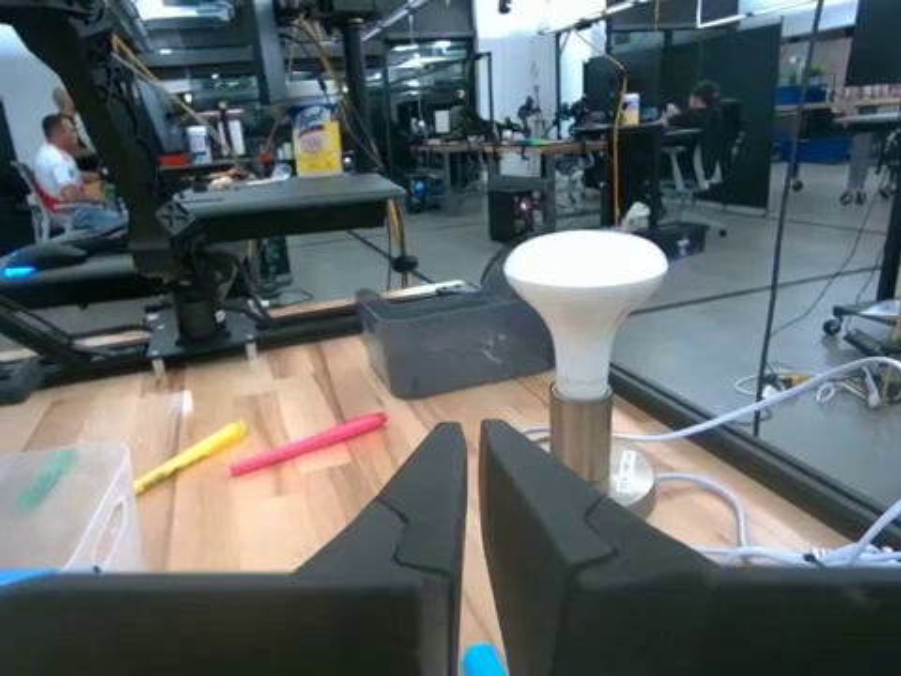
Suppose the pink marker located at (368,423) is slid to the right in the camera's view while the gripper stays still. Relative to the gripper, is the pink marker located at (368,423) moving away from it or toward it? toward it
Suppose the pink marker located at (368,423) and the lamp located at (584,273) switched positions. On which side of the lamp located at (584,273) would the pink marker located at (368,423) then be, right or left? right
If the pink marker located at (368,423) gets picked up only if it is not farther from the camera than the lamp located at (584,273), does the pink marker located at (368,423) get picked up? no
If a printer prints this photo starting from its bottom edge, which of the pink marker located at (368,423) or the lamp located at (584,273) gets printed first? the pink marker
